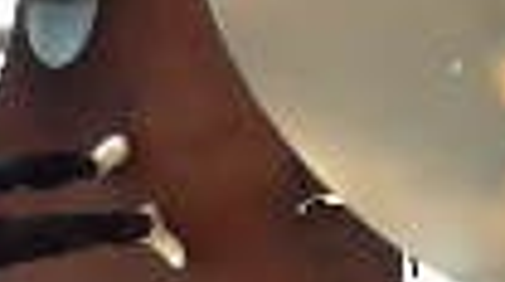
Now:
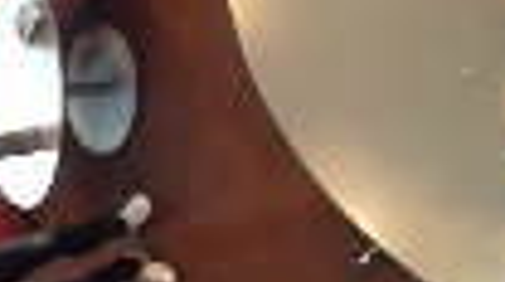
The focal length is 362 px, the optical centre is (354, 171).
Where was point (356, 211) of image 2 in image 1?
[284, 119]
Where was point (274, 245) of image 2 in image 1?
[214, 184]
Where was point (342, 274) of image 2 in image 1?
[281, 222]
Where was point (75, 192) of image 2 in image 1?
[19, 101]
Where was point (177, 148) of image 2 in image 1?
[130, 70]
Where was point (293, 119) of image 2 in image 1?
[233, 10]
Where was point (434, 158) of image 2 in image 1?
[376, 69]
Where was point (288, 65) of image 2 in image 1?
out of view
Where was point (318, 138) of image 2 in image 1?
[255, 33]
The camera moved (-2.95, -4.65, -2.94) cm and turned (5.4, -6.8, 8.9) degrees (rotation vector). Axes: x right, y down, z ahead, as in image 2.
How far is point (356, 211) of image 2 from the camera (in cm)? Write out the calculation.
Match in image 1: (284, 119)
Lens distortion: small
With the camera's turn undone = (284, 119) rotated by (-5.4, 6.8, -8.9) degrees = (324, 162)
Shift in y = 162 - 211 = -49 px
Pixels from centre = 162 - 171 = -9 px
Depth = (focal length * move down - pixels from centre * move ahead) / shift = (362 * (-4.65) - (-9) * (-2.94)) / (-49) = (-1683.3 - 26.46) / (-49) = -1709.76 / (-49) = 34.9 cm
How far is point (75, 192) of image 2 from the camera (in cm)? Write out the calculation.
Match in image 1: (19, 101)
Lens distortion: too large to triangulate
Depth by eye: about 168.8 cm
